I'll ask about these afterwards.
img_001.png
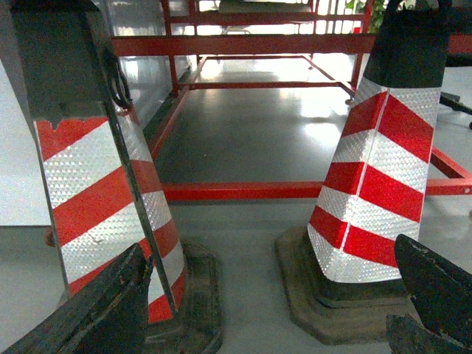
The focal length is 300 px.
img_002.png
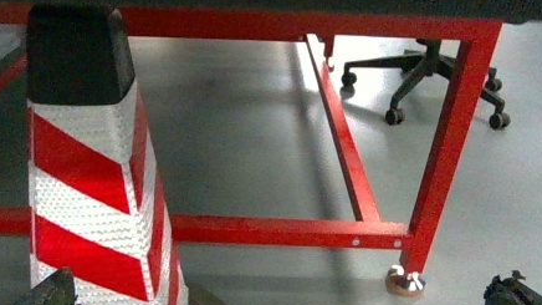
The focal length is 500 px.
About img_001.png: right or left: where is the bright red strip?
right
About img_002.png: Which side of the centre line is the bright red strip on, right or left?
left
